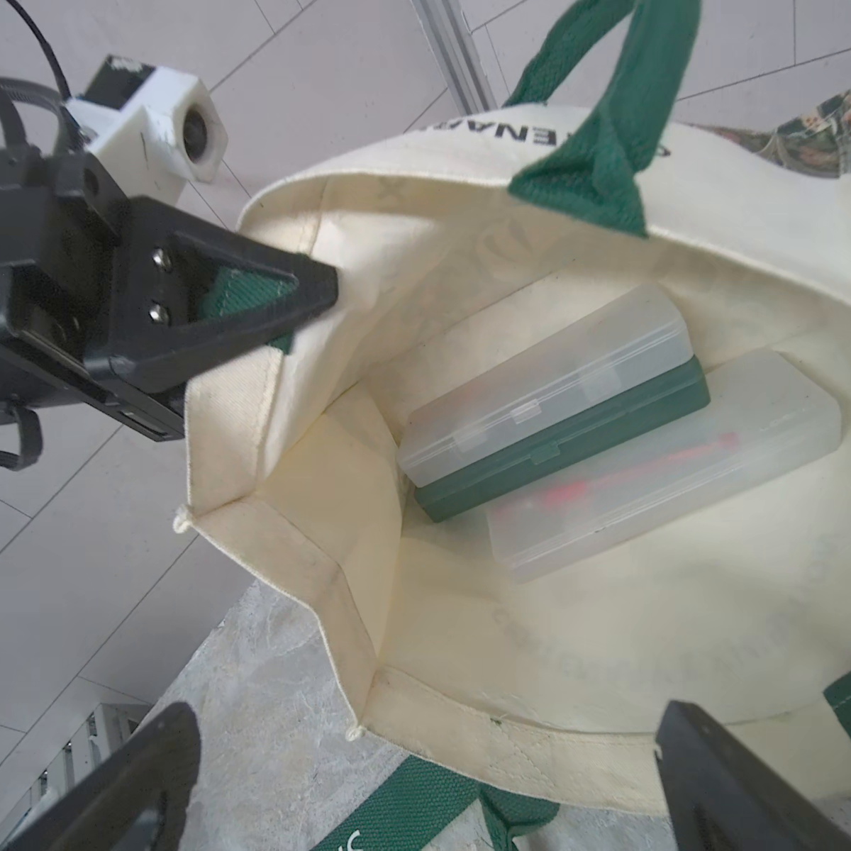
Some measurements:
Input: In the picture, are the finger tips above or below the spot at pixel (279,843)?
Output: above
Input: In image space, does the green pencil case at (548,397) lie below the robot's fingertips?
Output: no
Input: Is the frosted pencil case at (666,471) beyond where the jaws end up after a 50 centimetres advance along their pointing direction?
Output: no
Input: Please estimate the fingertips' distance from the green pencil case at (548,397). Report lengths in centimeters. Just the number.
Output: 22.5
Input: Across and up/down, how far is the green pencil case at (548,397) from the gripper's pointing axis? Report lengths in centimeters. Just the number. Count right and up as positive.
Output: [7.0, -2.0]
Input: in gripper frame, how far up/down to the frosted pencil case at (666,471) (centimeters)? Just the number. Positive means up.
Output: -5.2
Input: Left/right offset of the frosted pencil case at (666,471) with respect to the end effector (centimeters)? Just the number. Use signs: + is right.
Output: 13.6
